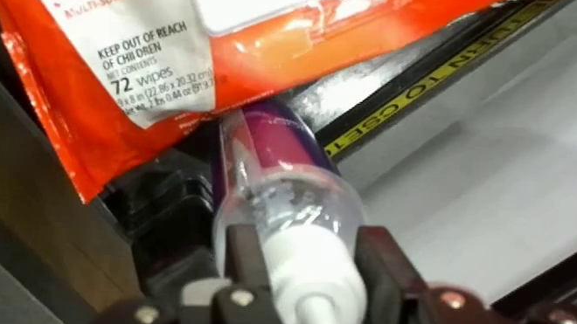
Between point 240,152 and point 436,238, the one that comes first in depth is point 240,152.
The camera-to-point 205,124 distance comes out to 12.1 inches.
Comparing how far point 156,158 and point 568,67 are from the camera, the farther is point 568,67.
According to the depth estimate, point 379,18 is 11.1 inches from the camera.
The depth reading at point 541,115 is 18.2 inches.
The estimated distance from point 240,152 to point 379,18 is 3.7 inches.
